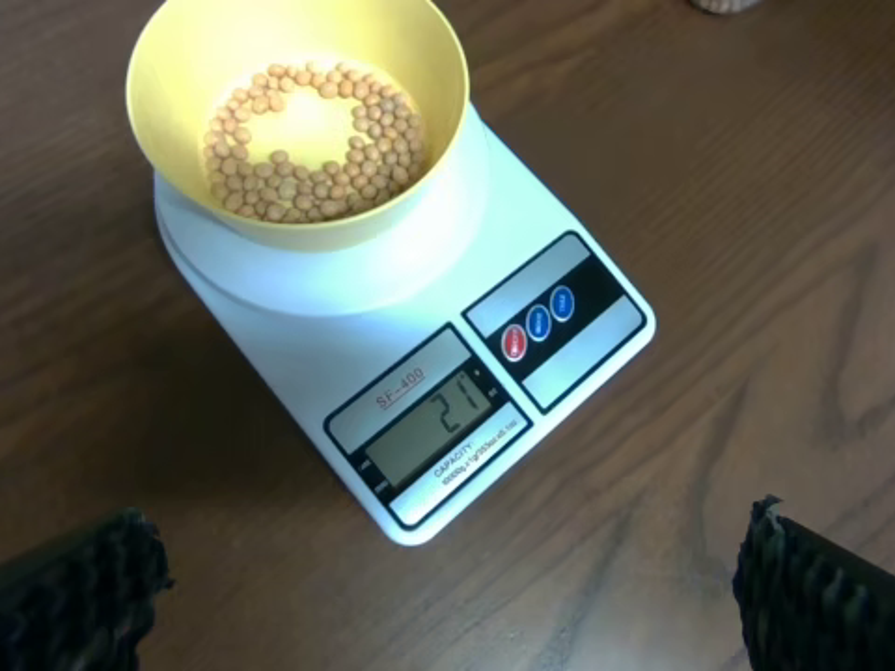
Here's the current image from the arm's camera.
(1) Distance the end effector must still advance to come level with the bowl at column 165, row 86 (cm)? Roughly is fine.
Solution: 17
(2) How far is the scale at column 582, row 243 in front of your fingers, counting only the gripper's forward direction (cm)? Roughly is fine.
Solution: 20
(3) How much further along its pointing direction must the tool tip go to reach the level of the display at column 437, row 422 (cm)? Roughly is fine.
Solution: 13
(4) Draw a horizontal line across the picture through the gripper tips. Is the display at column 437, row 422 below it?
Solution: no
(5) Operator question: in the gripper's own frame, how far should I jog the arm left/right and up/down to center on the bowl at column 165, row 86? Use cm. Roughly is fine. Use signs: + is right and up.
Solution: [-11, 6]
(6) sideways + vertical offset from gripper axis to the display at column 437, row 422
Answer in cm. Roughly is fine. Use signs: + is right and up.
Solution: [-1, -7]
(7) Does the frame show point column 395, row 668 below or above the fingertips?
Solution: below
